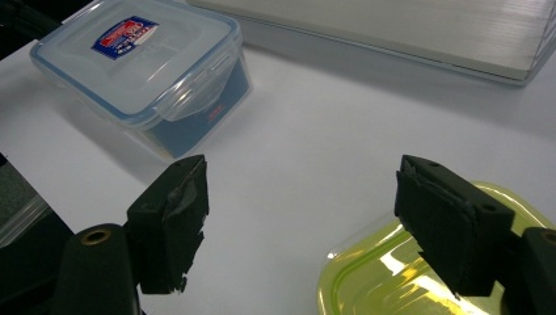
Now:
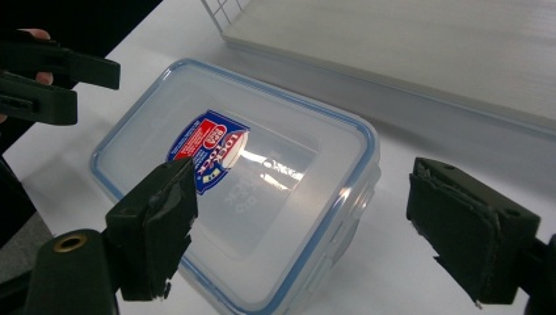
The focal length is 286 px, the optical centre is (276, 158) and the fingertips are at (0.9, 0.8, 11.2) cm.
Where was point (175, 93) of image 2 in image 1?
[109, 9]
